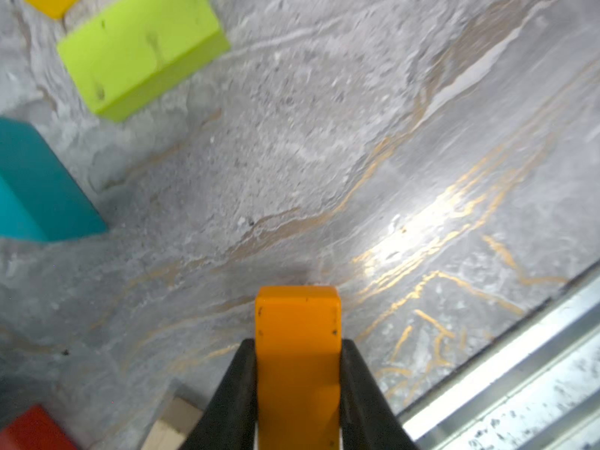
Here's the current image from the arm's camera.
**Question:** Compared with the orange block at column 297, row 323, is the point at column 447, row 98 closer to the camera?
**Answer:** nope

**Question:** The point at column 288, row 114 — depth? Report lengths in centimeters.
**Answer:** 10.9 cm

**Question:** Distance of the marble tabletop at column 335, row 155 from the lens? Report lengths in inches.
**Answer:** 4.4 in

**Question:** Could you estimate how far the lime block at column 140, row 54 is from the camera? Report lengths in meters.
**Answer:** 0.096 m

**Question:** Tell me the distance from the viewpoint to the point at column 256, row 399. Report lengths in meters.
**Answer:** 0.088 m

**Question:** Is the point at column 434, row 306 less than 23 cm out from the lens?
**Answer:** yep

